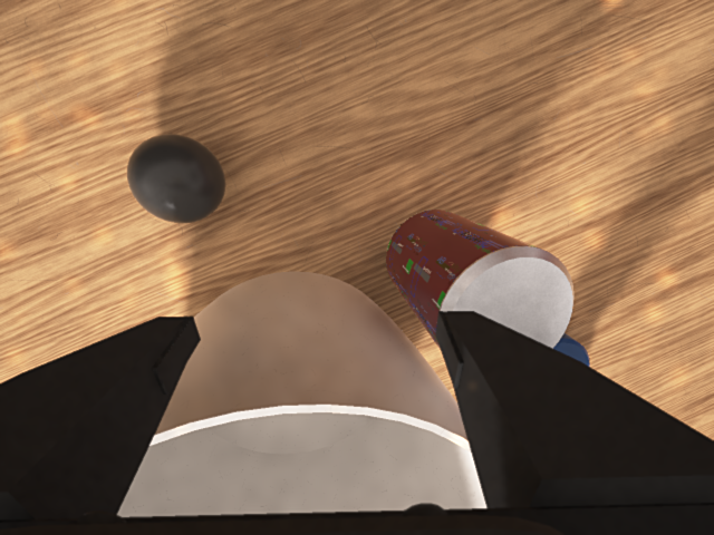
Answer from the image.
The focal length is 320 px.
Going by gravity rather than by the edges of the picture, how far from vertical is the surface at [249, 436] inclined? 90°
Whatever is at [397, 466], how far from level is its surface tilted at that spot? 84°
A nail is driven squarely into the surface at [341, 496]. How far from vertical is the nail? 84°
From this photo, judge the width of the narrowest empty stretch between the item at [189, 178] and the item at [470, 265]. 118 mm
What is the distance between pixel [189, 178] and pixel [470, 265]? 150 mm
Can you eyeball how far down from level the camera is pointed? 68°
